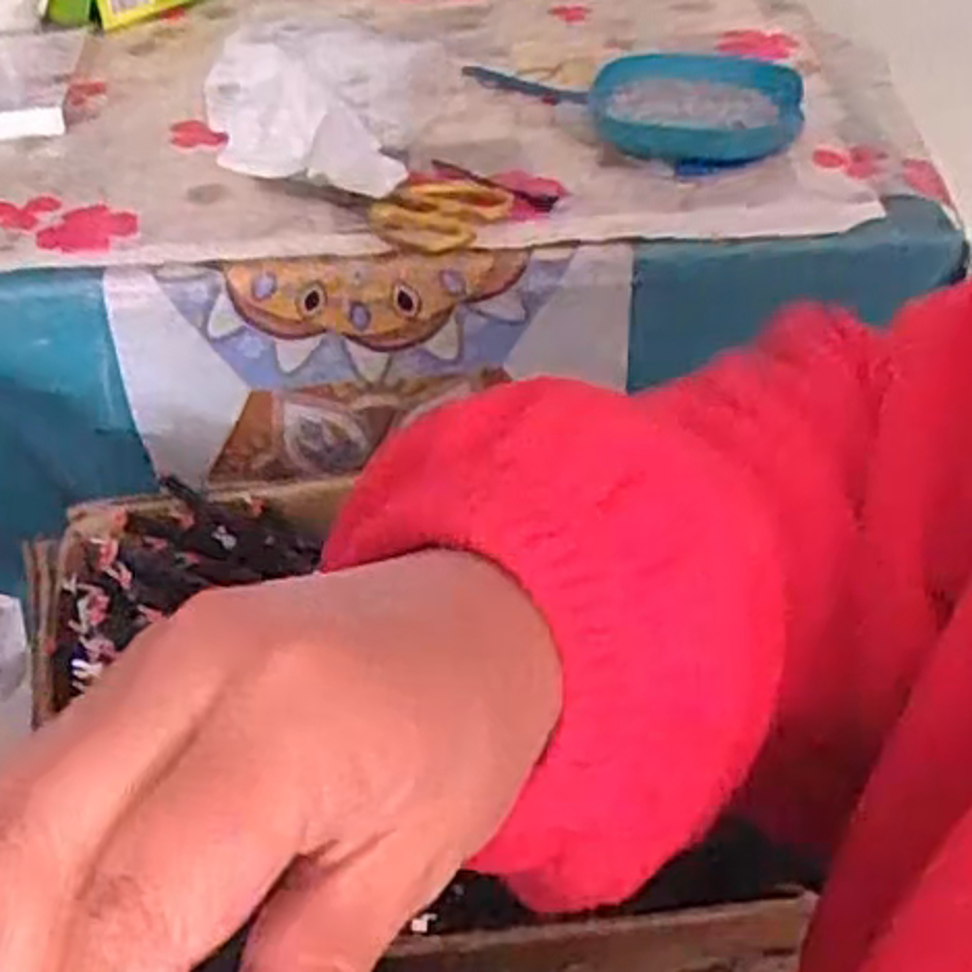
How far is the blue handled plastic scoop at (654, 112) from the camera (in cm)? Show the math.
Edge pixels: (470, 77), (801, 77)
Physical size ≈ 22.6 cm
Size in pixels = 801 - 470 = 331 px
Focal length ≈ 1290 px
Depth = focal length * physical size / size in pixels = 1290 * 22.6 / 331 = 88.1 cm
